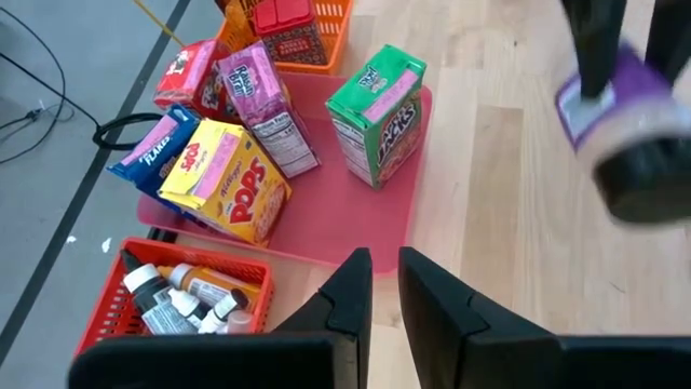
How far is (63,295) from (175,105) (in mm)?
1353

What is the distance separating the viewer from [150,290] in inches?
11.95

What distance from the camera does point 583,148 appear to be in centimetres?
18.3

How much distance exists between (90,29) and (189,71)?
6.830 ft

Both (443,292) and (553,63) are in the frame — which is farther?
(553,63)

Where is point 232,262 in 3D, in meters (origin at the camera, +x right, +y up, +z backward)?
(-0.101, -0.056, -0.303)

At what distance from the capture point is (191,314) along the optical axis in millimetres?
299

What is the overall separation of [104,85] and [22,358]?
1163mm

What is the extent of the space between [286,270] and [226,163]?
0.136m

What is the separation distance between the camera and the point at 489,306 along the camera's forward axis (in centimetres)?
6.8

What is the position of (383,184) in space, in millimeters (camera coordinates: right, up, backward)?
(37, 14, -366)

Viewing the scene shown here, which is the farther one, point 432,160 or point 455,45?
point 455,45

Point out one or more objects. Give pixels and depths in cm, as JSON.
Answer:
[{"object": "red tray", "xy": [178, 297], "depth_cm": 30.1}, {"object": "pink box", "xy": [265, 103], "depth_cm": 27.5}, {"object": "yellow box", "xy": [227, 177], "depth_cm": 26.8}, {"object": "green box", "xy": [376, 113], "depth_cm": 26.0}]

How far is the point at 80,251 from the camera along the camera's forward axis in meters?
1.288

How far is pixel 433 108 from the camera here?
1.294 feet

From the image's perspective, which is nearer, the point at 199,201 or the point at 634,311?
the point at 199,201

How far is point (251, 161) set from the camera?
0.290 metres

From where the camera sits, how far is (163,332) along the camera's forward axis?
0.975ft
